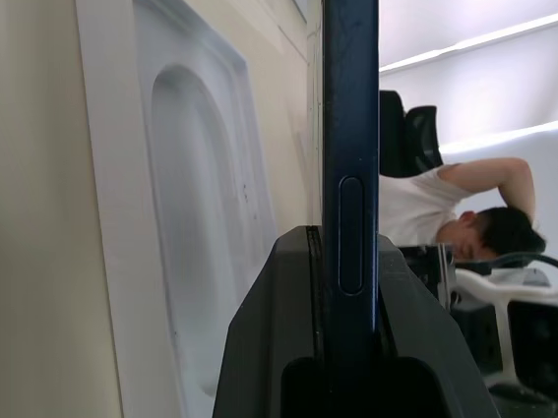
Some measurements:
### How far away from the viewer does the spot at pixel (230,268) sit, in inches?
8

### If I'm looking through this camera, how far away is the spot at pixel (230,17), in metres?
0.26

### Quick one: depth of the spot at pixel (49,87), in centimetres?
11

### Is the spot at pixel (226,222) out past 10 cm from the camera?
yes

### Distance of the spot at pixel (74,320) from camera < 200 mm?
yes

